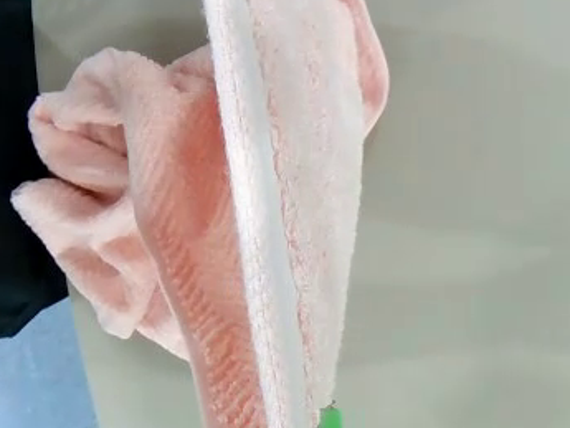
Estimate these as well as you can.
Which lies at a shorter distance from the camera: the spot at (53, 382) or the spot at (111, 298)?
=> The spot at (111, 298)
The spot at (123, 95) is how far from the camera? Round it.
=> Approximately 45 cm
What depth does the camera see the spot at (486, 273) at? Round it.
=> Approximately 48 cm
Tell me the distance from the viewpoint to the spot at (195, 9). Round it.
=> Approximately 52 cm
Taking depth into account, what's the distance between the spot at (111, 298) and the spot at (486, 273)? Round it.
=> Approximately 32 cm
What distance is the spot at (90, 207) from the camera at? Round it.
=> Approximately 48 cm
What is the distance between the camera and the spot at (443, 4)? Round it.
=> Approximately 47 cm
